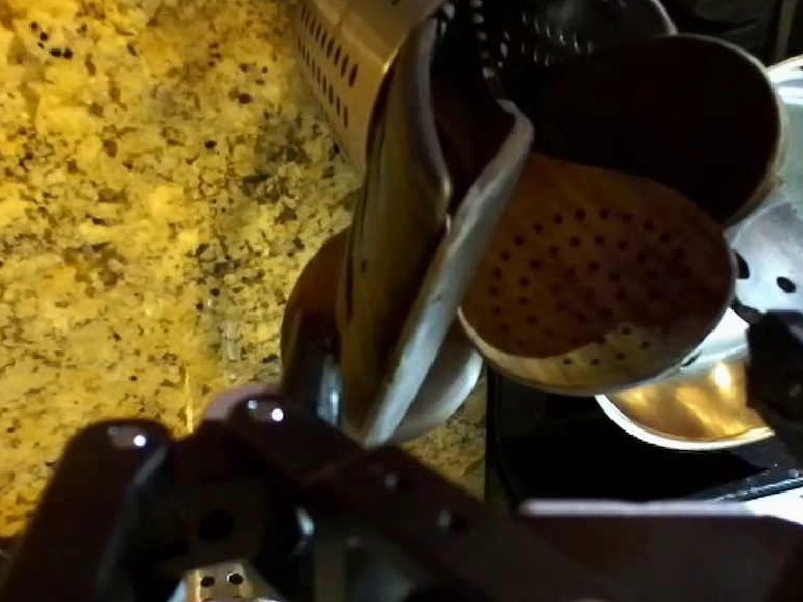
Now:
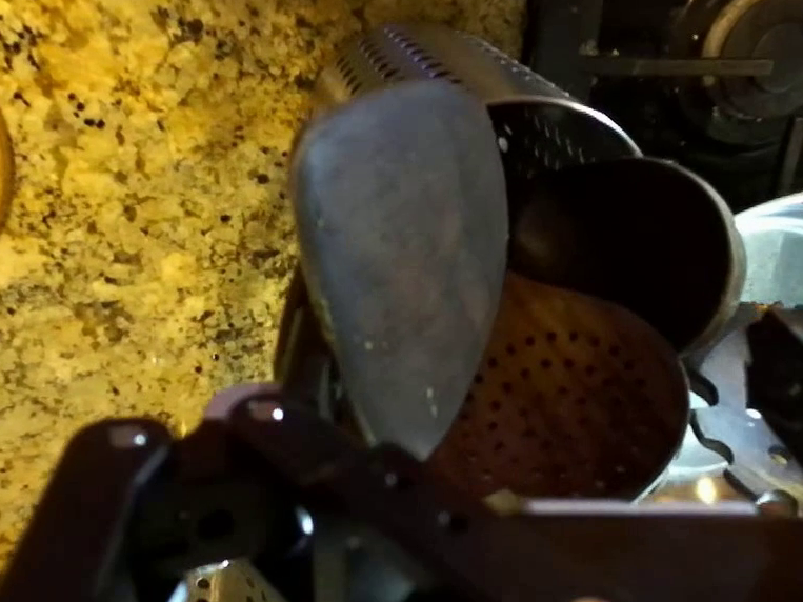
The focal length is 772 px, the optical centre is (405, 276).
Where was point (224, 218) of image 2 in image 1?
[209, 144]
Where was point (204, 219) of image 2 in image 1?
[188, 147]
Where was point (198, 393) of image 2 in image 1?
[201, 331]
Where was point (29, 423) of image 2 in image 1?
[32, 379]
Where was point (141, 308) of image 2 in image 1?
[133, 248]
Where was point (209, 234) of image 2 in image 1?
[196, 162]
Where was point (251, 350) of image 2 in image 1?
[251, 282]
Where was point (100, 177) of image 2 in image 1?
[74, 111]
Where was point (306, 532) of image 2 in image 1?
on the gripper
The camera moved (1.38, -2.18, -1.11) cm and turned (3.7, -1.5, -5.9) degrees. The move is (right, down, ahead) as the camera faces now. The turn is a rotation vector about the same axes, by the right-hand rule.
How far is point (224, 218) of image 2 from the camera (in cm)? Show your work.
Same point in image 1: (209, 144)
Lens distortion: small
Without the rotation = (209, 144) rotated by (-3.7, 1.5, 5.9) degrees = (244, 177)
Shift in y = 177 - 218 = -41 px
Pixels from centre = 177 - 276 = -99 px
Depth = (focal length * move down - pixels from centre * move ahead) / shift = (772 * (-2.18) - (-99) * (-1.11)) / (-41) = (-1682.96 - 109.89) / (-41) = -1792.85 / (-41) = 43.7 cm
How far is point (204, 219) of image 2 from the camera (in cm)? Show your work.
Same point in image 1: (188, 147)
Lens distortion: small
Without the rotation = (188, 147) rotated by (-3.7, 1.5, 5.9) degrees = (223, 178)
Shift in y = 178 - 219 = -41 px
Pixels from centre = 178 - 276 = -98 px
Depth = (focal length * move down - pixels from centre * move ahead) / shift = (772 * (-2.18) - (-98) * (-1.11)) / (-41) = (-1682.96 - 108.78) / (-41) = -1791.74 / (-41) = 43.7 cm
